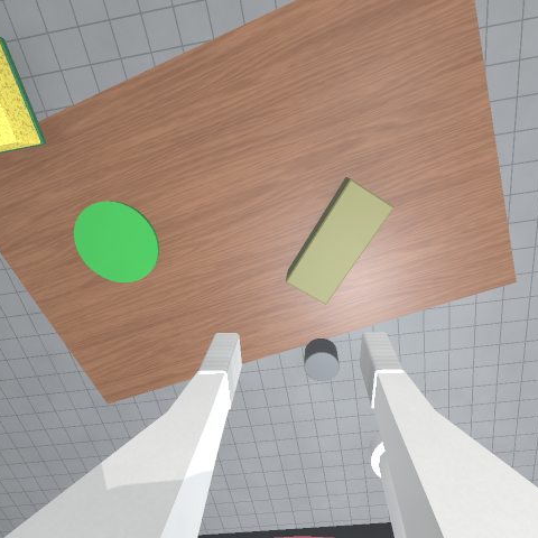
Which way, and how far, should the hand shift sideways to be centered on the coaster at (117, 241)? -> About 7.8 inches left.
For alignment with the cylinder, how much vertical motion in the tool frame does the gripper need? -> Moving 5.8 inches down aligns it.
I need to line up with the cylinder. How far sideways? -> Should be 0.9 inches right.
Find: distance between gripper tips and the block at (337, 240). -> It measures 7.1 inches.
